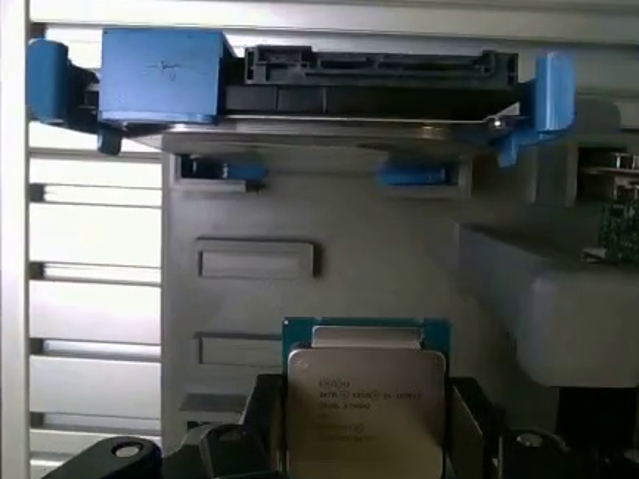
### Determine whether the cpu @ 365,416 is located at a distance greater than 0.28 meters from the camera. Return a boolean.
False

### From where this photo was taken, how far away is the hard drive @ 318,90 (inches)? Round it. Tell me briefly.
The hard drive @ 318,90 sits 5 inches from the camera.

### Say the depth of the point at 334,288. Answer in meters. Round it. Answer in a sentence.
In this image, the depth of the point at 334,288 is roughly 0.28 meters.

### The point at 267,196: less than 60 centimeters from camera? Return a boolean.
True

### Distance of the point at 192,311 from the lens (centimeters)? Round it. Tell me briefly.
The depth of the point at 192,311 is 28 centimeters.

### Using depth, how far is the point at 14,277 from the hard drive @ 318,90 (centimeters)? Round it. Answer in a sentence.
The hard drive @ 318,90 lies at a distance from the point at 14,277 of about 23 centimeters.

